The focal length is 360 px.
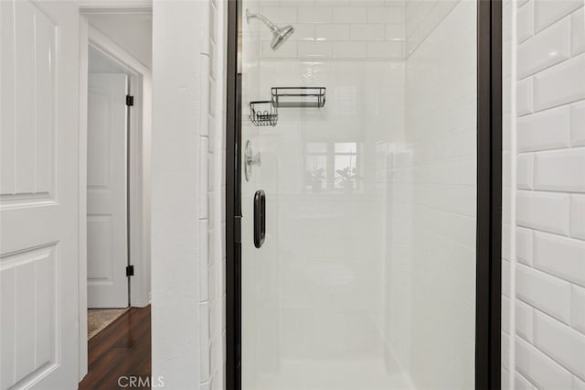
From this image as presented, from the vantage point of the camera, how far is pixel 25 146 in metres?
1.38

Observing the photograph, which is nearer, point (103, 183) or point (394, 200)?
point (394, 200)

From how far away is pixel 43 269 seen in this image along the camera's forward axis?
59.2 inches

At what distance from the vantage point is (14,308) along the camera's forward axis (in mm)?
1330

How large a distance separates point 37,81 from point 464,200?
1681 mm

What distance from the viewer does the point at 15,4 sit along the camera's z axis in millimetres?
1306

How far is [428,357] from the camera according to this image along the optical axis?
57.9 inches

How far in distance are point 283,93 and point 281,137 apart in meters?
0.19

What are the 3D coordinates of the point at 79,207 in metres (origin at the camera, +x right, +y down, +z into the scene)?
(-1.19, 0.07, 2.01)

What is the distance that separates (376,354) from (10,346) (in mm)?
1460

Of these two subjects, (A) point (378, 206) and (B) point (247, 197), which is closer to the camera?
(B) point (247, 197)

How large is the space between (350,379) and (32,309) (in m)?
1.33

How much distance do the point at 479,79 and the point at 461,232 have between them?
49 centimetres

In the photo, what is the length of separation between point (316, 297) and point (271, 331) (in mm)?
339

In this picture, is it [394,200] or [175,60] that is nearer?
[175,60]

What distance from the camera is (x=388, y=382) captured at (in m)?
1.51

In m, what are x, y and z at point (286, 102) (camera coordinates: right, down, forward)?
(-0.03, -0.41, 1.59)

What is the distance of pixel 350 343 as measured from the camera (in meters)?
1.67

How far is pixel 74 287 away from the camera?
173 cm

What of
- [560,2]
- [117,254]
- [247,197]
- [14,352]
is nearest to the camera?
[560,2]

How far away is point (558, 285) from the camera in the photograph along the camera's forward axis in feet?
2.59

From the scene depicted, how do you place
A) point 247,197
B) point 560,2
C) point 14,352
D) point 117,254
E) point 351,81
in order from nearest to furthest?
point 560,2
point 247,197
point 14,352
point 351,81
point 117,254

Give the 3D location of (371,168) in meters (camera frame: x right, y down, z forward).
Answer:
(0.39, -0.13, 1.75)
